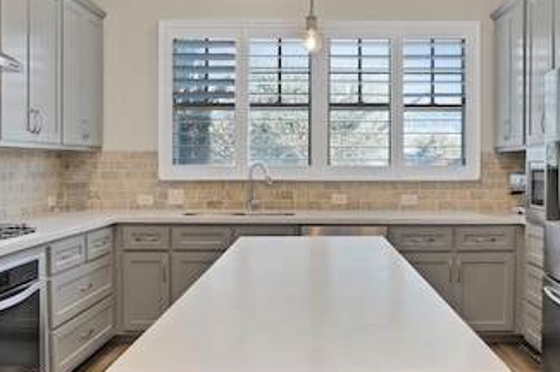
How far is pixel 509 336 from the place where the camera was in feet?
13.3

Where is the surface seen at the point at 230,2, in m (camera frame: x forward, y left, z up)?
(4.61, 0.38, 1.42)

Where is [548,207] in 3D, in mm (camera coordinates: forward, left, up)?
(2896, -1340, -107)

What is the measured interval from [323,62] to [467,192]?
1507 millimetres

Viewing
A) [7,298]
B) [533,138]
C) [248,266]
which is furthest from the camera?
[533,138]

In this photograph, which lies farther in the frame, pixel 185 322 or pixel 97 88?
pixel 97 88

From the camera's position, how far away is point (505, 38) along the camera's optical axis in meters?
4.27

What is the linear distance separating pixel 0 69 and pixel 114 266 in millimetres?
1537

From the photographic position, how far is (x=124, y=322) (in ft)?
13.6

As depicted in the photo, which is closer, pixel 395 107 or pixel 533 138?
pixel 533 138

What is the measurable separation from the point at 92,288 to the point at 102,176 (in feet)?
3.92

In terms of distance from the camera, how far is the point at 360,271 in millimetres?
1921

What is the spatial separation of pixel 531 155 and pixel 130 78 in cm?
298

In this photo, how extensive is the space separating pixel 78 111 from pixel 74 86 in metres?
0.17

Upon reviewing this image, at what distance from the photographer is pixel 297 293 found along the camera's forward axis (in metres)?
1.61

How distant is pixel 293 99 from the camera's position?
4.60 m

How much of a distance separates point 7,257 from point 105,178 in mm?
1988

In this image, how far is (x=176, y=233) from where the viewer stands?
4.08 m

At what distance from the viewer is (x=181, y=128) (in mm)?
4635

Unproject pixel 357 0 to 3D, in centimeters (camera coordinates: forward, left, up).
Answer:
(455, -60, 143)

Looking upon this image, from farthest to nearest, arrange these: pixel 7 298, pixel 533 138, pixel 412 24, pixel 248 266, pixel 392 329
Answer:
1. pixel 412 24
2. pixel 533 138
3. pixel 7 298
4. pixel 248 266
5. pixel 392 329

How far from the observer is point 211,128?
4624 millimetres
